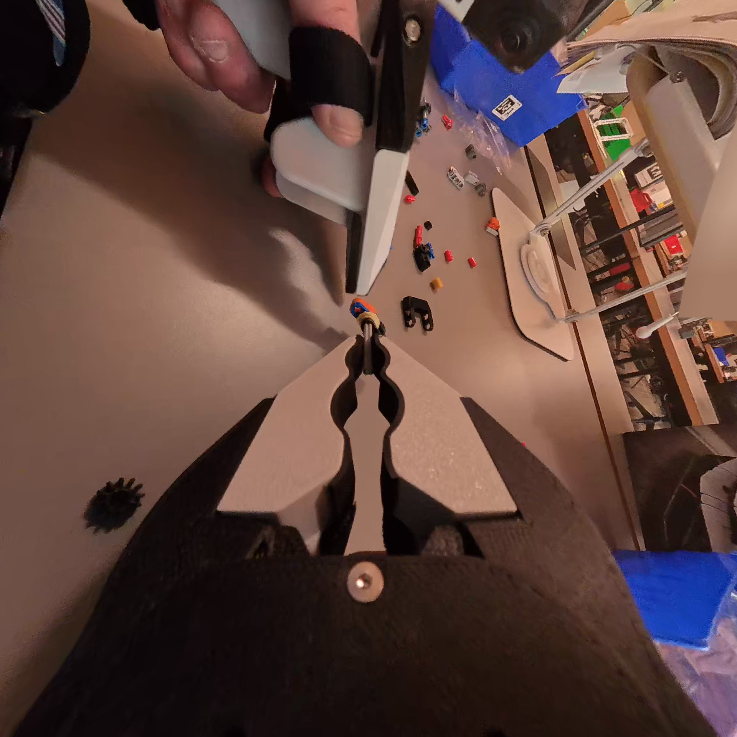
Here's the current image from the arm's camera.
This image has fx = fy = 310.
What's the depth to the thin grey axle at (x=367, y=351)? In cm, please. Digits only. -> 13.3
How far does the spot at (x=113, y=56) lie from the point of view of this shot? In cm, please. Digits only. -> 14.6
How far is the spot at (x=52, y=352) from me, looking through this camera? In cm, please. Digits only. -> 10.5
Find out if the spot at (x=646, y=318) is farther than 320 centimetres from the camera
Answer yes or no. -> No
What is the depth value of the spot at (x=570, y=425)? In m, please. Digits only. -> 0.371
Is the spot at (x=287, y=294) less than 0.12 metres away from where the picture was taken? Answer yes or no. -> No
